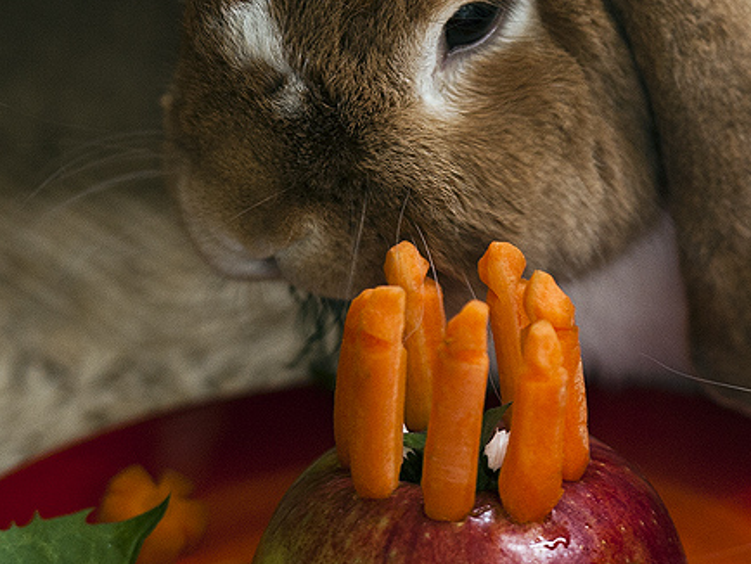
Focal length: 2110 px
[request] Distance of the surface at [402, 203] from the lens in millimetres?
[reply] The camera depth at the surface at [402, 203] is 415mm.
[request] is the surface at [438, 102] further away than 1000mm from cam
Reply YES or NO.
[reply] NO
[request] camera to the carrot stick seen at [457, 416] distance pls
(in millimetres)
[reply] Measured from the camera, the carrot stick seen at [457, 416] is 361mm away.
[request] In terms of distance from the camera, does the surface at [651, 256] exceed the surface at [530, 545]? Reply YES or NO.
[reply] YES
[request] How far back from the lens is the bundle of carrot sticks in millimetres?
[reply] From where the picture was taken, the bundle of carrot sticks is about 361mm away.
